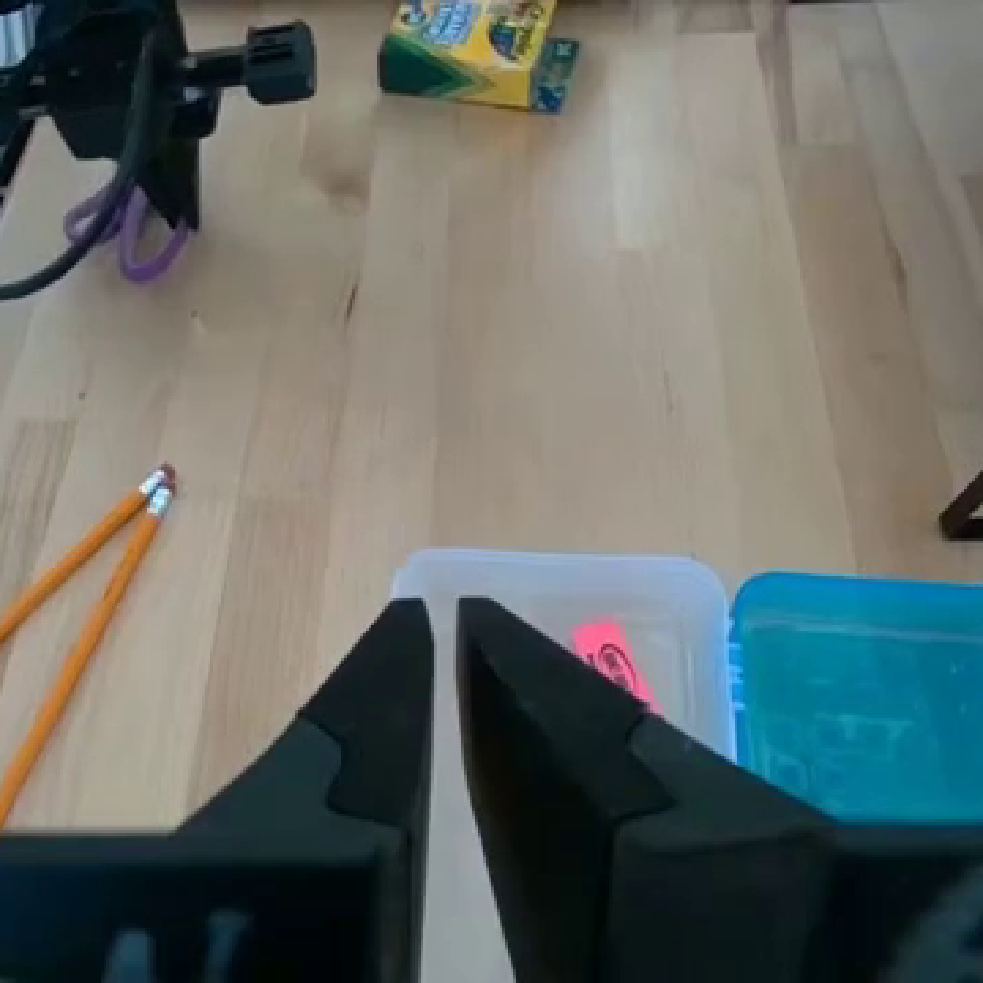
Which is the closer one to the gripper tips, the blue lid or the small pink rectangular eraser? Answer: The small pink rectangular eraser
